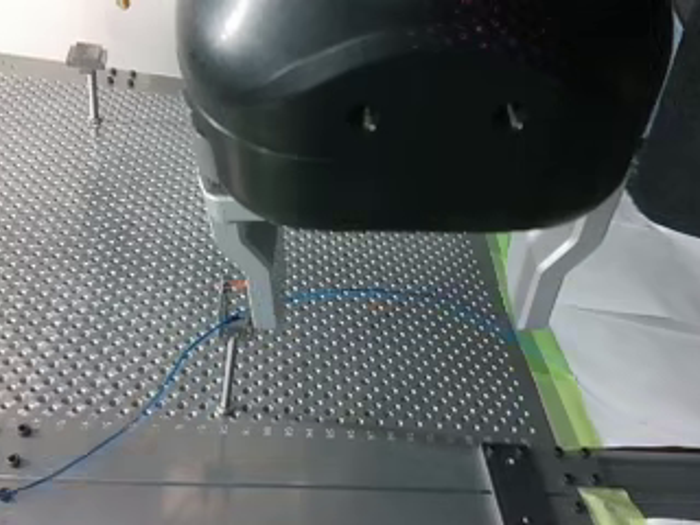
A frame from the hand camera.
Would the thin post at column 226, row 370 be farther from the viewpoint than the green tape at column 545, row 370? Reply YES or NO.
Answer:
NO.
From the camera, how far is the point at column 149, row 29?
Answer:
106.1 cm.
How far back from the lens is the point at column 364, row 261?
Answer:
82.7 cm.
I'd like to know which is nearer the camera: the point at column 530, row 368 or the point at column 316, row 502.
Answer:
The point at column 316, row 502.
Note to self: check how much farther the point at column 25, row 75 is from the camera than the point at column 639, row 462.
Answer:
31.8 cm.
